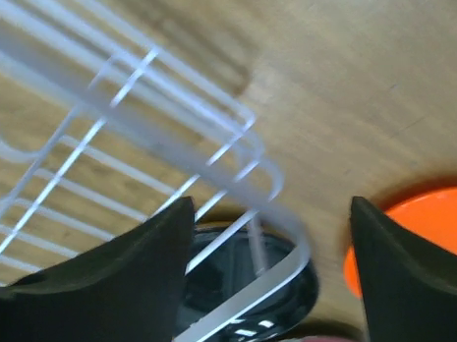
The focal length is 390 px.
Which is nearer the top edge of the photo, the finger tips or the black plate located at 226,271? the finger tips
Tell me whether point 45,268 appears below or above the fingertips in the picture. below
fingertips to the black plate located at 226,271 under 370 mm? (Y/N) Y
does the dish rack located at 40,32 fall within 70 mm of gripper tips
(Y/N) N
